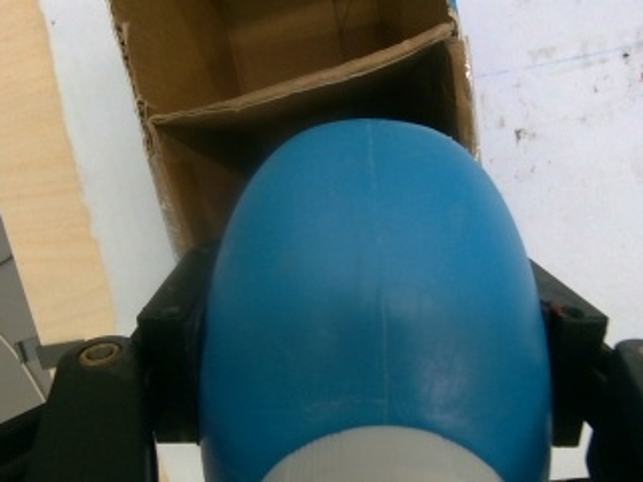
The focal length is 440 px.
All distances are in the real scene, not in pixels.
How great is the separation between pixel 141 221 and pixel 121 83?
9.7 centimetres

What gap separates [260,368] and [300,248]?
0.066ft

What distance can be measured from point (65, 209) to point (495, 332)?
34.0 centimetres

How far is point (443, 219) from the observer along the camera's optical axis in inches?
2.96

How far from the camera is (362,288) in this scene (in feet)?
0.221

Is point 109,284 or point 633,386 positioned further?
point 109,284

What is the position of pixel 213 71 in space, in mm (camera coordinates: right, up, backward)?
(-57, 90, -229)

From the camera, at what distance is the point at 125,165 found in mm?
307

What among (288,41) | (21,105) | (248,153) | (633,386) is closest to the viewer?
(633,386)

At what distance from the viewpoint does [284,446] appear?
0.061m

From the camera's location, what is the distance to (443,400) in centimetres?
6.2

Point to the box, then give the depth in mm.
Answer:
[284, 91], 133 mm

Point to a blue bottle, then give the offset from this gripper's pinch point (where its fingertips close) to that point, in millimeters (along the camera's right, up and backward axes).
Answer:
(374, 324), offset (2, -5, 49)

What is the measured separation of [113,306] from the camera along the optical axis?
1.092 feet

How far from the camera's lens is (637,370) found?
6.5cm

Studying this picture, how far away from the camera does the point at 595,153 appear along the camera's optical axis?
0.910 feet

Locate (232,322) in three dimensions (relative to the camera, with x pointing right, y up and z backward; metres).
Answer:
(-0.015, -0.014, -0.072)

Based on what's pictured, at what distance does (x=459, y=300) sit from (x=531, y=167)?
0.810 ft

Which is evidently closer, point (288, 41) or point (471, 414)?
point (471, 414)
